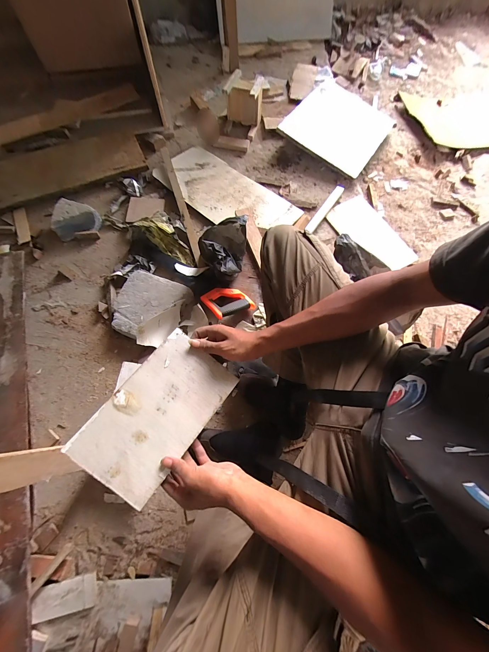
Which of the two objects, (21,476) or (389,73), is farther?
(389,73)

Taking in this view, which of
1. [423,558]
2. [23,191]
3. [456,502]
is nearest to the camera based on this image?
[456,502]

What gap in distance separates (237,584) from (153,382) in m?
0.298

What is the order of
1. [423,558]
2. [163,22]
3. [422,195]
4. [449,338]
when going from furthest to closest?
[163,22], [422,195], [449,338], [423,558]

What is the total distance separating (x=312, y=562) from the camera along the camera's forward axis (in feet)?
0.971

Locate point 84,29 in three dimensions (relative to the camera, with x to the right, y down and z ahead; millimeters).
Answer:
(-678, -1260, 1072)

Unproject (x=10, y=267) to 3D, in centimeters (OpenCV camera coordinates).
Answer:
(-73.7, -18.5, 79.7)

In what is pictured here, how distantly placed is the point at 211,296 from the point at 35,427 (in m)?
0.590

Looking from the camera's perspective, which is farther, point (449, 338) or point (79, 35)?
point (79, 35)

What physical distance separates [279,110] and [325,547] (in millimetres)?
1504

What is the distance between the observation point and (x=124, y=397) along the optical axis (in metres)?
0.412

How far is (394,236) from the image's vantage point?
3.238 feet

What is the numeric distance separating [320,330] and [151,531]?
627mm

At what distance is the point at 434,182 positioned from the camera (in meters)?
1.108

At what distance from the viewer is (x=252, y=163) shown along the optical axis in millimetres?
1046

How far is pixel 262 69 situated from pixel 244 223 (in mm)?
1180

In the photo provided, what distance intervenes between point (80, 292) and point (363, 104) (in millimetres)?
1462

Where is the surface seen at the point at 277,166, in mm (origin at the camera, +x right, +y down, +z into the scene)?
(138, -654, 1038)

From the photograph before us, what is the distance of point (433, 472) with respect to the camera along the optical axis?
23.5cm

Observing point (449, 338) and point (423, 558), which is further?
point (449, 338)

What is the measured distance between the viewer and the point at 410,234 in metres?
1.004

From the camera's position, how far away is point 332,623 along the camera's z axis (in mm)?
295

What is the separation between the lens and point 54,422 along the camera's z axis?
0.682m
